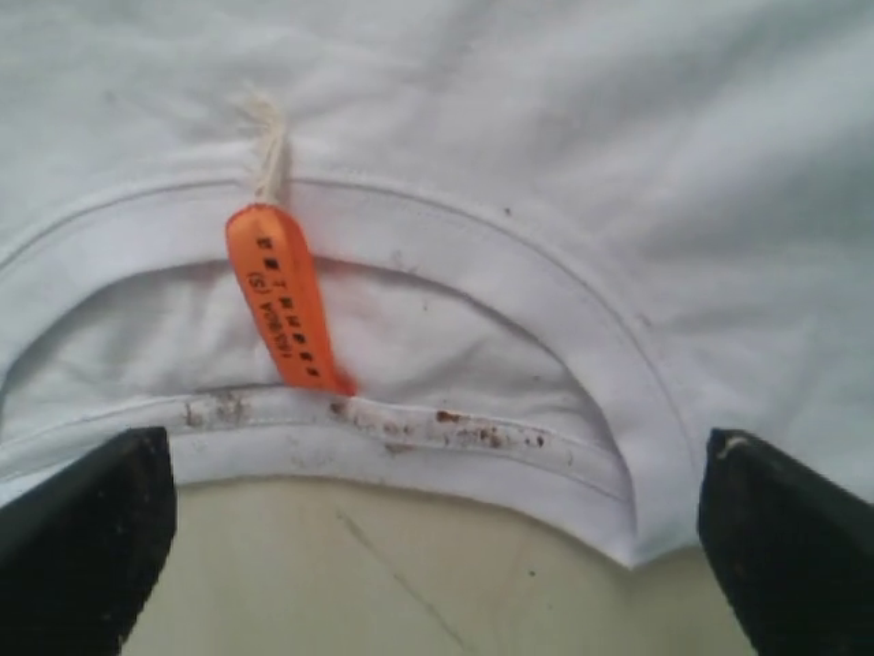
forward TCP travel left to the ribbed collar at 452,453: 4.4 cm
lateral correction for the ribbed collar at 452,453: 0.3 cm right
